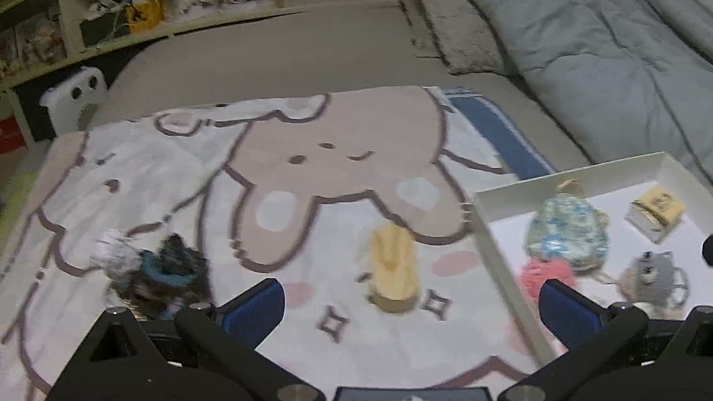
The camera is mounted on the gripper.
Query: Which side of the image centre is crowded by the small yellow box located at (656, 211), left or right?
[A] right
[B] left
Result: A
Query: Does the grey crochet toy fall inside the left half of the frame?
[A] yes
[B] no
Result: B
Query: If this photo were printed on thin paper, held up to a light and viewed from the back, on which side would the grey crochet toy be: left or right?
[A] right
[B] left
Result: B
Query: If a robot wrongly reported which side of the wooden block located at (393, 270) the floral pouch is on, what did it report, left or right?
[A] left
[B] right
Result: A
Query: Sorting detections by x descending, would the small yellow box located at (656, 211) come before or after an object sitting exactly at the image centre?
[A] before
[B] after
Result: A
